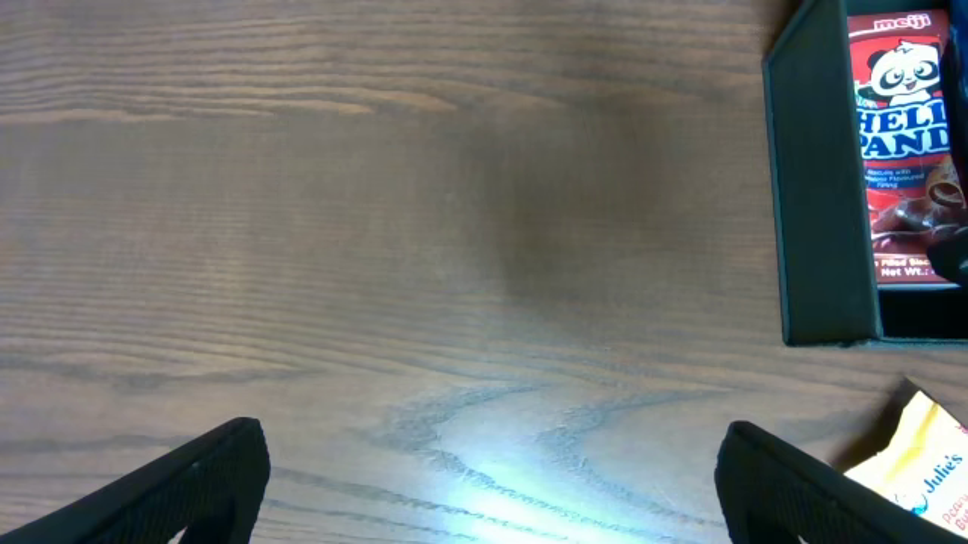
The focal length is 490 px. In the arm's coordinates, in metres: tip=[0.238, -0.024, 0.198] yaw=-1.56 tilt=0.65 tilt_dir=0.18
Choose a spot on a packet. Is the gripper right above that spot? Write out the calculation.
Packet: at (915, 473)
Spot straight below the gripper: (529, 390)
Error right in the picture ≈ 0.197 m
Error up in the picture ≈ -0.038 m
Picture right, in the arm's axes = (cos(yaw), sin(yaw)) = (cos(-1.56), sin(-1.56)) = (0.011, -1.000)
Picture up, in the arm's axes = (-sin(yaw), cos(yaw)) = (1.000, 0.011)
Move = error right × picture right + error up × picture up = 0.197 × (0.011, -1.000) + (-0.038) × (1.000, 0.011) = (-0.036, -0.197) m
Goal = tip + move = (0.238, -0.024) + (-0.036, -0.197) = (0.202, -0.221) m
Distance to move = √((-0.036)² + (-0.197)²) = 0.200 m
Lined up (within 0.02 m)? 0.200 ≥ 0.02, so no
